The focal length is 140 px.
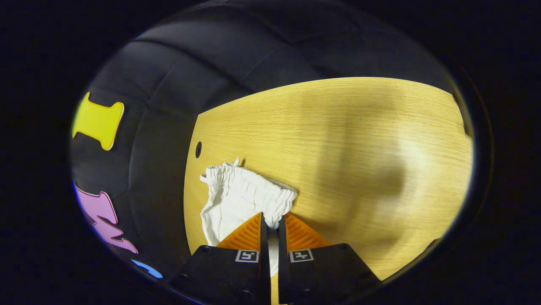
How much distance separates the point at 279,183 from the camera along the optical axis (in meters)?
0.14

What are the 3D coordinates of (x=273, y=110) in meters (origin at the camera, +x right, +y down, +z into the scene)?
(0.003, -0.064, 0.162)

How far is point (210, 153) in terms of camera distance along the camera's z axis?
0.26m

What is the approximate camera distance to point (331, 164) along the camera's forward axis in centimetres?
11.2

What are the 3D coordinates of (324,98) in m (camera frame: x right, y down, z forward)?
(0.055, -0.067, 0.121)

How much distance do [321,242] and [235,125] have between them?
0.21 metres

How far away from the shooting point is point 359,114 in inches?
3.88

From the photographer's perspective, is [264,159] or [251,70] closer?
[264,159]

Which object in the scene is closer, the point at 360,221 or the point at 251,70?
the point at 360,221

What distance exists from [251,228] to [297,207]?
0.05m

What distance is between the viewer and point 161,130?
1.204 feet

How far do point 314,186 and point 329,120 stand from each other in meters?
0.07

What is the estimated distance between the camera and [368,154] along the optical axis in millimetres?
90

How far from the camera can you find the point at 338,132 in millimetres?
112

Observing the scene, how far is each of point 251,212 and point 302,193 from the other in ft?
0.21

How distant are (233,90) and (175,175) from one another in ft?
1.65

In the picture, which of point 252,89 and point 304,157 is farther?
point 252,89

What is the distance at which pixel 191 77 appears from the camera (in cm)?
39.9

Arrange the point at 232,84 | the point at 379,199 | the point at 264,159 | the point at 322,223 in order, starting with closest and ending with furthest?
the point at 379,199 → the point at 322,223 → the point at 264,159 → the point at 232,84

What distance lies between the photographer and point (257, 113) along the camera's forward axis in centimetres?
18.1

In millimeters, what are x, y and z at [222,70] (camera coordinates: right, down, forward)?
(-220, -438, 469)

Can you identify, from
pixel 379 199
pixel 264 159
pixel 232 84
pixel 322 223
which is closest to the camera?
pixel 379 199

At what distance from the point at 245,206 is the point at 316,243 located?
102 mm
